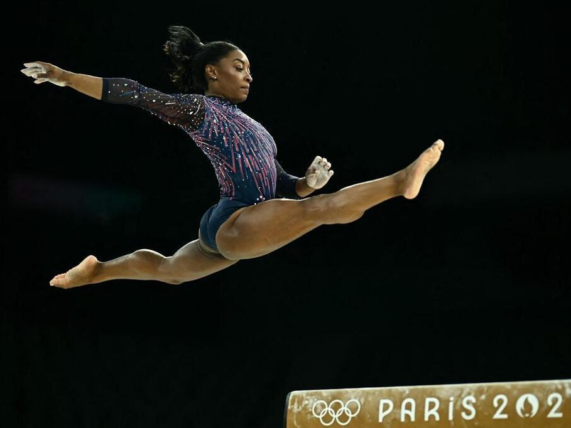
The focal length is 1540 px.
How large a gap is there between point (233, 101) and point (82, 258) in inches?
171

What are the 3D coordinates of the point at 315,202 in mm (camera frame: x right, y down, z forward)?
(109, -42, 5574)

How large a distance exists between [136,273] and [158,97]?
48.4 inches

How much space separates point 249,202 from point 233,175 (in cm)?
13

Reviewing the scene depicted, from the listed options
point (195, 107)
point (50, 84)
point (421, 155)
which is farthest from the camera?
point (50, 84)

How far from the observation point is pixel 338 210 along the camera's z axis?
5.39 metres

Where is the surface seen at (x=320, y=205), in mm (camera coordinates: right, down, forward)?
(124, -30, 5520)

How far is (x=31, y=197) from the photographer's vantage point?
10.8 m

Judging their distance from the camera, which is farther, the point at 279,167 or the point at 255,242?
the point at 279,167

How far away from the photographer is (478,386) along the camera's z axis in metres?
6.11

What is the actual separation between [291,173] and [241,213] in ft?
14.5

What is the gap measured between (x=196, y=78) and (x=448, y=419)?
1.95 metres

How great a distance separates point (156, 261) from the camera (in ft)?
22.7

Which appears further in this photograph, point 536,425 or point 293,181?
point 293,181

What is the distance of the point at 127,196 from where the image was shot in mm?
11092

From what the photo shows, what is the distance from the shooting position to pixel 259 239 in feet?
19.2

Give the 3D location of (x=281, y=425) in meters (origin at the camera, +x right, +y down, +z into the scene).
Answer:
(-0.02, 1.35, 9.80)

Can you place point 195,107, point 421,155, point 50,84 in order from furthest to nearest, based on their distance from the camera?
point 50,84
point 195,107
point 421,155

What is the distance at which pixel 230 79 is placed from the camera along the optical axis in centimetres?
668

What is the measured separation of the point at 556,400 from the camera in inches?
224

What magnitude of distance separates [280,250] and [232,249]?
4.46 metres

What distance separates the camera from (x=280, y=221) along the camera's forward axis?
5.73m

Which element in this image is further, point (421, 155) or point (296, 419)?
point (296, 419)
